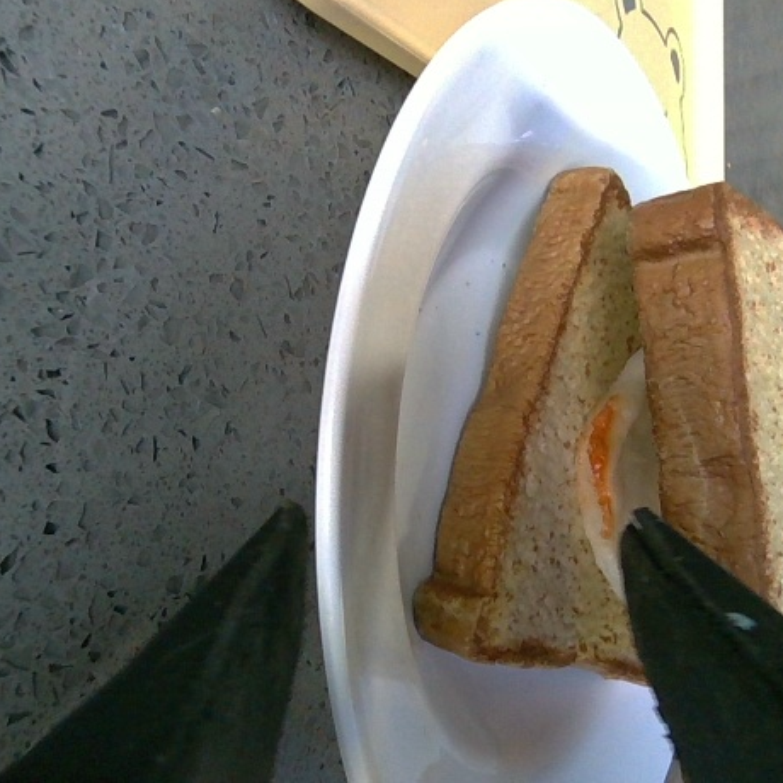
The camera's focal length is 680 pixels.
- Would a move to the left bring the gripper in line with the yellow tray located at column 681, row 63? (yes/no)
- no
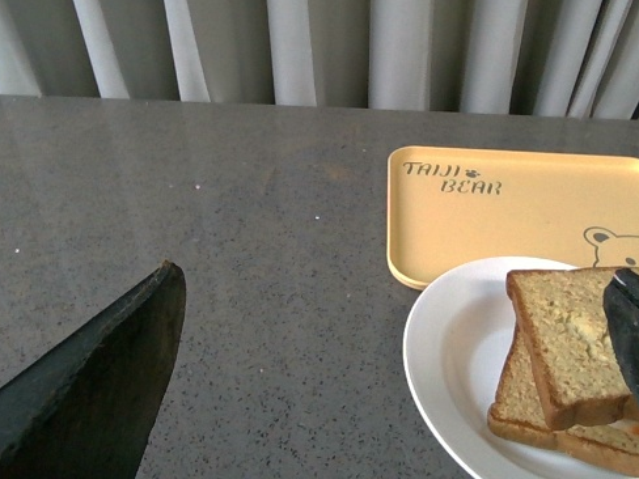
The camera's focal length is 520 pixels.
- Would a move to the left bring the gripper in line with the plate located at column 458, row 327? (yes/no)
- no
